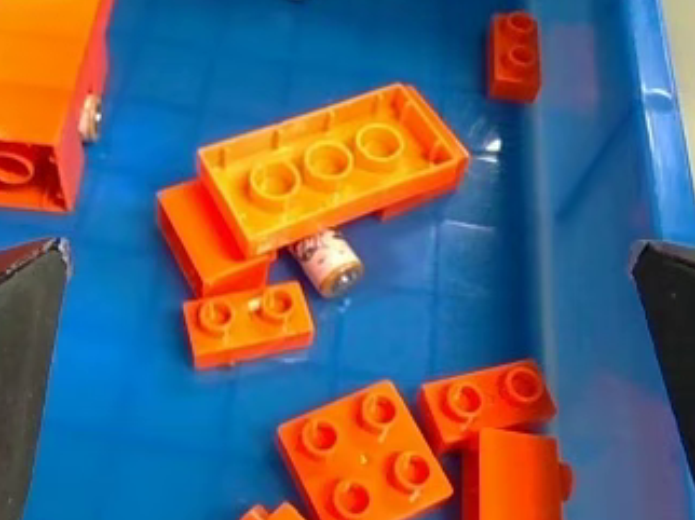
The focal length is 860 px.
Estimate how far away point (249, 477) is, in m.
0.186
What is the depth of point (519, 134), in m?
0.250
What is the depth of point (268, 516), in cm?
17.3
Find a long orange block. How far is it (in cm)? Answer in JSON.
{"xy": [294, 180], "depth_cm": 20.7}
